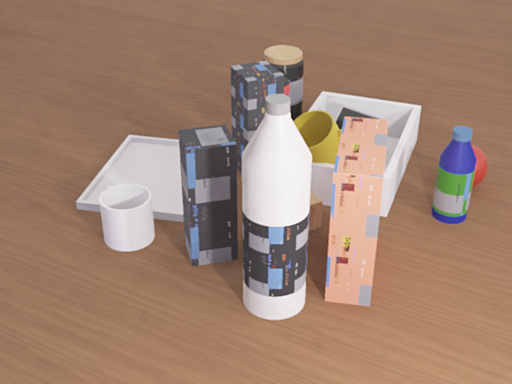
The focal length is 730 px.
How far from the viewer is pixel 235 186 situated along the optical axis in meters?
1.048

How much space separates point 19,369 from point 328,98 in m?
0.821

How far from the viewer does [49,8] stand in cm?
219.4

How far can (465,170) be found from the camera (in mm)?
1149

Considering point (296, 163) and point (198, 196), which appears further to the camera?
point (198, 196)

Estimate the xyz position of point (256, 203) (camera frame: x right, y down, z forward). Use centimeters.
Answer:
(0.1, 1.5, 91.1)

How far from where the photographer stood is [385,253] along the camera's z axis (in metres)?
1.132

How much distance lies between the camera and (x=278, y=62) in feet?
4.735

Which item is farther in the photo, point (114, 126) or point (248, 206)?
point (114, 126)

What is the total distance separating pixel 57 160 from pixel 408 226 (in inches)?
26.33

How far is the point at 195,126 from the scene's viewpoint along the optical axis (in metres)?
1.512

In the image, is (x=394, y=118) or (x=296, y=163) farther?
(x=394, y=118)

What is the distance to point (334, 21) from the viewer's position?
2097 mm

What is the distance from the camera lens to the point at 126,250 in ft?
3.720

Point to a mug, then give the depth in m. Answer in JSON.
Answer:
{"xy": [127, 222], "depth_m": 1.108}

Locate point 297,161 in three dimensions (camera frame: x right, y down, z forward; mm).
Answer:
(50, -38, 885)

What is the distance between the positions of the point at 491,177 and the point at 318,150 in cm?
36.0

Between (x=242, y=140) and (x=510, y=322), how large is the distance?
0.549 metres
